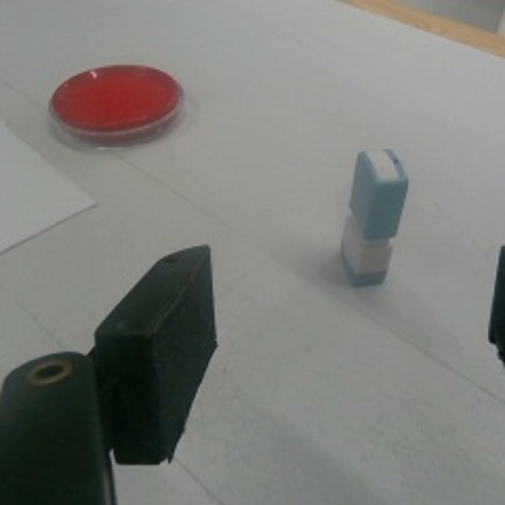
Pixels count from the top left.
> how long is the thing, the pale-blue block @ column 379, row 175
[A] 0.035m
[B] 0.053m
[A] 0.035m
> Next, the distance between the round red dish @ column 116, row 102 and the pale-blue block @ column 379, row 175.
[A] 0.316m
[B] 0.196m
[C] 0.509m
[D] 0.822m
[B] 0.196m
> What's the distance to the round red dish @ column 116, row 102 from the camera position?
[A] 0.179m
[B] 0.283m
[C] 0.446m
[B] 0.283m
